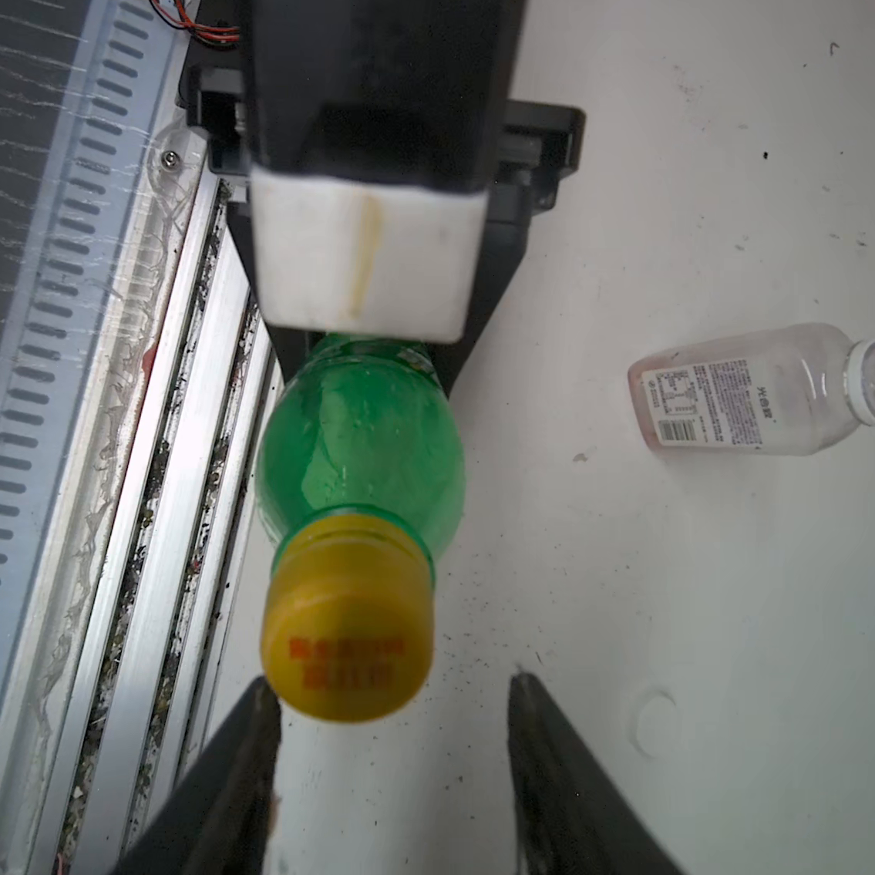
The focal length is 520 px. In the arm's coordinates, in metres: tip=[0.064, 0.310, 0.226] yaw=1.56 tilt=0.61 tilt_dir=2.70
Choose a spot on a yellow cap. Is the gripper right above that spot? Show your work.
Yellow cap: at (348, 637)
Spot straight below the gripper: (294, 530)
Offset right in the picture ≈ -0.011 m, after correcting for the viewing angle (in raw pixels, the point is right of the landing spot)
Offset up in the picture ≈ 0.015 m, after correcting for the viewing angle (in raw pixels, the point is below the landing spot)
Picture right, in the arm's axes = (cos(yaw), sin(yaw)) = (cos(1.56), sin(1.56)) = (0.011, 1.000)
Picture up, in the arm's axes = (-sin(yaw), cos(yaw)) = (-1.000, 0.011)
Move = offset right × picture right + offset up × picture up = -0.011 × (0.011, 1.000) + 0.015 × (-1.000, 0.011) = (-0.015, -0.011) m
Goal = tip + move = (0.064, 0.310) + (-0.015, -0.011) = (0.049, 0.299) m
Distance to move = √((-0.015)² + (-0.011)²) = 0.019 m
Lined up (within 0.02 m)? 0.019 < 0.02, so yes
